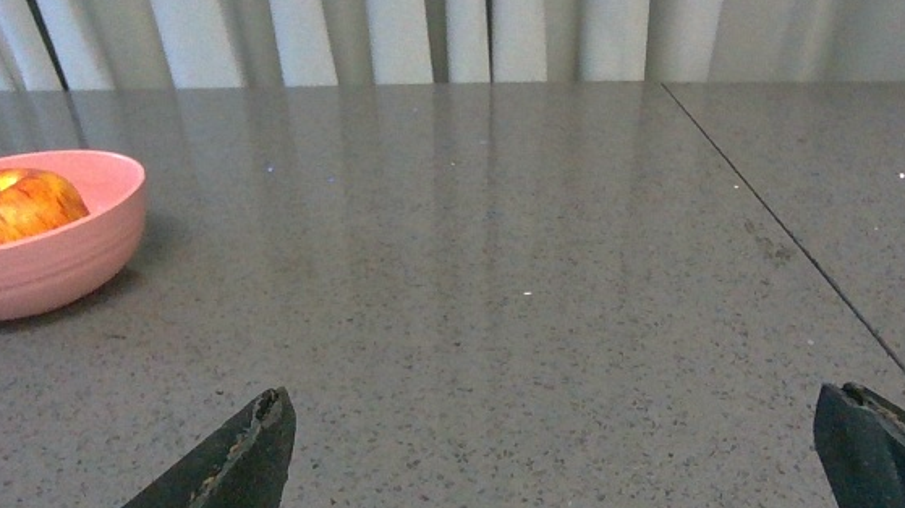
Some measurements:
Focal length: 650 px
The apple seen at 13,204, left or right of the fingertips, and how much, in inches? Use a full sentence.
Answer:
Compared with the fingertips, the apple seen at 13,204 sits off to the side by 9.6 inches to the left.
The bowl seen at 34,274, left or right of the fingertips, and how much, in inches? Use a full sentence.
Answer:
Compared with the fingertips, the bowl seen at 34,274 sits off to the side by 8.6 inches to the left.
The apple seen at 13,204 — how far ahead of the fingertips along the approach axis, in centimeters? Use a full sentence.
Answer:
Projected onto the approach axis, the distance from the fingertips to the apple seen at 13,204 comes to 21.3 centimeters.
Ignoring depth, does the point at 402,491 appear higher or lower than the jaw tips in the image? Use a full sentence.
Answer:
In the image, the point at 402,491 appears lower than the jaw tips.
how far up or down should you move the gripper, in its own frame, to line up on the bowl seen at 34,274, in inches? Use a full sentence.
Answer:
The up/down offset of the bowl seen at 34,274 from the tool axis, in the gripper's own frame, is 3.4 inches down.
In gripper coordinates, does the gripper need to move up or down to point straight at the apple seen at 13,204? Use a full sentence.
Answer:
For pointing at the apple seen at 13,204, the required vertical shift in the gripper frame is down.
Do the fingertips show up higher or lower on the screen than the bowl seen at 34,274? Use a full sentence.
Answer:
The fingertips are lower in the 2D image.
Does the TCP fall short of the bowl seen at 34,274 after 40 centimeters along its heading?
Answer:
no
